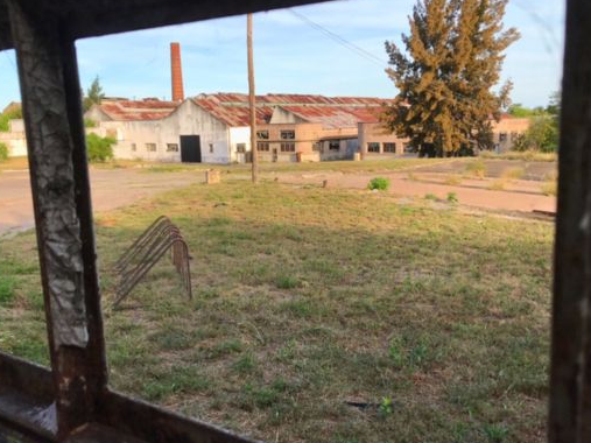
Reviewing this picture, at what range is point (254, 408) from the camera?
338cm

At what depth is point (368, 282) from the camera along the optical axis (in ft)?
19.9

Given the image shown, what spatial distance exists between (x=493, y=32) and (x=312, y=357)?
102 ft

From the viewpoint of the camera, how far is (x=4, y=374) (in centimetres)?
131

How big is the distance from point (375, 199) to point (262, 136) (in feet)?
74.8

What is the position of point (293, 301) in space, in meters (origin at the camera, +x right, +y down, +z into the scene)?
(-0.02, 0.78, 5.38)

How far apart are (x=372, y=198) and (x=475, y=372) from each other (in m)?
9.71

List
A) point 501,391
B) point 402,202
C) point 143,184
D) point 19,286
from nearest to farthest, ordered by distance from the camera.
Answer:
point 501,391, point 19,286, point 402,202, point 143,184

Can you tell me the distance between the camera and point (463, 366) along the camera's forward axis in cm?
388

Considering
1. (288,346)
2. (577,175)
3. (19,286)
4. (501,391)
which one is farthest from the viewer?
(19,286)

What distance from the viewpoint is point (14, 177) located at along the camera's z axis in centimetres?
2225

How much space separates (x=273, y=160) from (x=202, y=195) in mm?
20299

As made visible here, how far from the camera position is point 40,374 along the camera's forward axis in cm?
123

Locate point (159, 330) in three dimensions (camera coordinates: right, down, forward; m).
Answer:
(-1.16, 0.93, 4.69)

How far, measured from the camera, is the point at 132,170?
88.5 feet

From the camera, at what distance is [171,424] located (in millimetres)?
994

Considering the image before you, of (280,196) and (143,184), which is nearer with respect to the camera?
(280,196)

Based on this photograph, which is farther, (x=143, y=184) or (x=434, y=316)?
(x=143, y=184)

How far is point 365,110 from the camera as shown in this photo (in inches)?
1608

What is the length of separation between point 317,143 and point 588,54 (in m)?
35.0

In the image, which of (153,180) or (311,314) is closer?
(311,314)

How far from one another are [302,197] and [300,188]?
2338 mm

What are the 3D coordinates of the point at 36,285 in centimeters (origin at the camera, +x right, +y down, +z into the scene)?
(-285, 70, 608)
